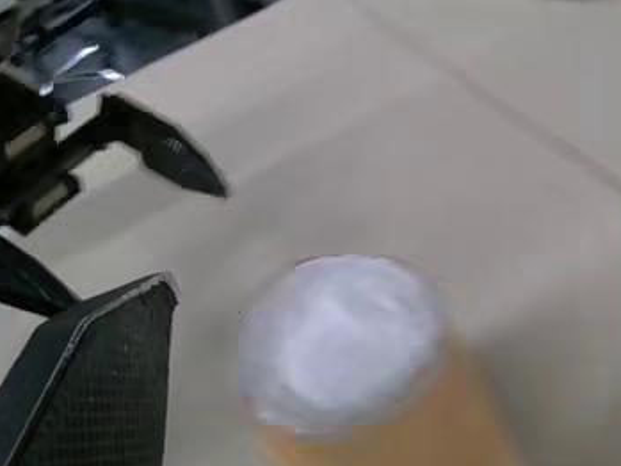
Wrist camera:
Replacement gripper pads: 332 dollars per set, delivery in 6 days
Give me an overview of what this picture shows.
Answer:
A blurry, round object with a pale whitish top and an orange body is near the bottom of the view, over a light beige surface with a faint line across it. Black gripper parts reach in from the left. Some dark, cluttered items are visible in the upper left corner.
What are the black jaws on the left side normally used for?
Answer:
Gripping and picking things up
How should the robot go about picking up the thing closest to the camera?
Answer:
Line the jaws up on either side of it and close them gently so it doesn't tip or get crushed.
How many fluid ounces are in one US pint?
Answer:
There are 16 US fluid ounces in one US pint.
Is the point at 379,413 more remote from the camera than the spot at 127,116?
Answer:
No.
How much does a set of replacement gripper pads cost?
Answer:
A set of replacement gripper pads costs 332 dollars.
